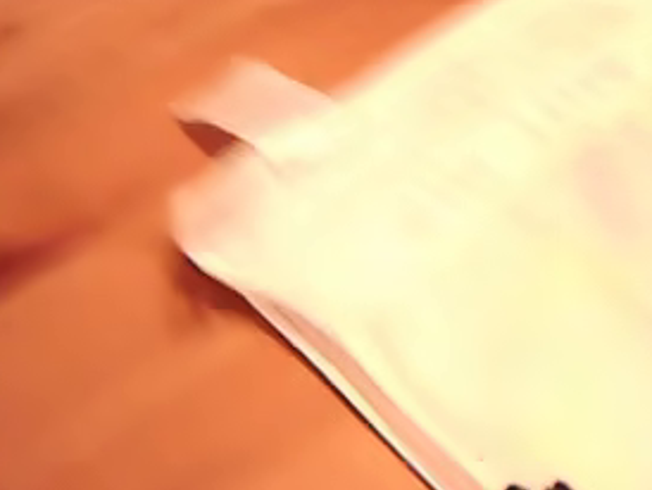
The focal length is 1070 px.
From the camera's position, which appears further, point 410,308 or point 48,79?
point 48,79

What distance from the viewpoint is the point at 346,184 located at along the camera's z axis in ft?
0.978

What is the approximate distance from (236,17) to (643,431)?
0.600 ft

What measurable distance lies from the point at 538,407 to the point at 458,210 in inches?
2.51

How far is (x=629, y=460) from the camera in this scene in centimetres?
23.8

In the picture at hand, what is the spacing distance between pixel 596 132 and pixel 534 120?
18 millimetres

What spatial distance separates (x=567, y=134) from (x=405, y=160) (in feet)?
0.153

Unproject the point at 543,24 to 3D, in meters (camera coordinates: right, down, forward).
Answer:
(0.067, -0.068, 0.329)

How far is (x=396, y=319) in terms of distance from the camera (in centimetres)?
27.0

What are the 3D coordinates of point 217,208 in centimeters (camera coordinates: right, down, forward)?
(-2.8, -1.0, 29.8)

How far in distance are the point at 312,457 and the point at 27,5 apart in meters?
0.185

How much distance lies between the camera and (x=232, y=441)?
255 mm

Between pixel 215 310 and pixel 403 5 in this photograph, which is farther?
pixel 403 5

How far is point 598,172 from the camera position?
0.291 m

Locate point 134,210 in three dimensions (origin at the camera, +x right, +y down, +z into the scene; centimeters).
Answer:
(-5.0, -0.9, 30.2)

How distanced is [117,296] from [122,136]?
0.055 metres

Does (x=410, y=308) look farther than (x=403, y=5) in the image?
No

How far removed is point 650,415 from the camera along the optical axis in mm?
244

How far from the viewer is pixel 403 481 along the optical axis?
0.797ft

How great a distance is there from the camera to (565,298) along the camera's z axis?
26.7 cm

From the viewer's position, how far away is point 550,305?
0.873 feet
